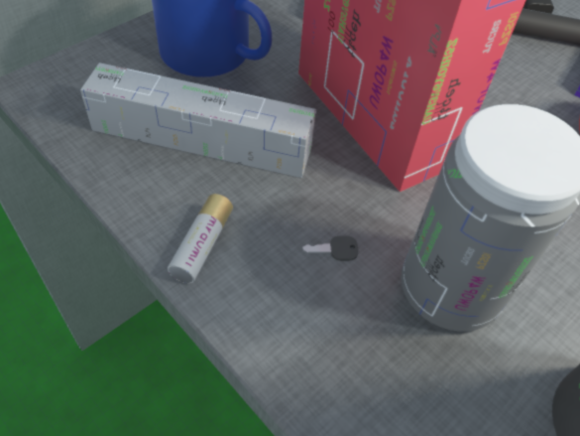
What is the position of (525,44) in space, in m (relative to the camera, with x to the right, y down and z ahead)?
(0.246, -0.181, 0.622)

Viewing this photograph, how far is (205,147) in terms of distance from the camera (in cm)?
49.5

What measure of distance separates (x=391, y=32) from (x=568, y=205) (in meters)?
0.18

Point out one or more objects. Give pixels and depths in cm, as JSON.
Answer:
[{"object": "key", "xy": [337, 248], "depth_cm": 45.2}, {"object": "jar", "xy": [493, 214], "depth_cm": 31.6}, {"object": "box", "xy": [199, 119], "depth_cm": 47.1}, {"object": "battery", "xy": [200, 238], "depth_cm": 43.0}]

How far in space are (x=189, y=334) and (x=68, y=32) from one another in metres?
0.53

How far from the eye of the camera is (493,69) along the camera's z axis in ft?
1.40

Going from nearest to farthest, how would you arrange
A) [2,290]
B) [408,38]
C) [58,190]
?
[408,38] < [58,190] < [2,290]

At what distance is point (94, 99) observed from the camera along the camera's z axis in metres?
0.48

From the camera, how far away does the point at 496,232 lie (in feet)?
1.06

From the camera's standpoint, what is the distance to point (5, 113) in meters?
0.53

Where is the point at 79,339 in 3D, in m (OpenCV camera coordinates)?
(-0.453, 0.261, 1.280)

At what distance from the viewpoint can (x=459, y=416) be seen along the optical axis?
0.38 m

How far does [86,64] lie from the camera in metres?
0.57

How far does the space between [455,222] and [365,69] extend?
0.18 meters

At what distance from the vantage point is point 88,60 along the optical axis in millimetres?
570

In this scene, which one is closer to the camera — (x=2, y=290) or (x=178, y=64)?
(x=178, y=64)

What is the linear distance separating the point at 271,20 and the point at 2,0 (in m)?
0.33

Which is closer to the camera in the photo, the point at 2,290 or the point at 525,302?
the point at 525,302
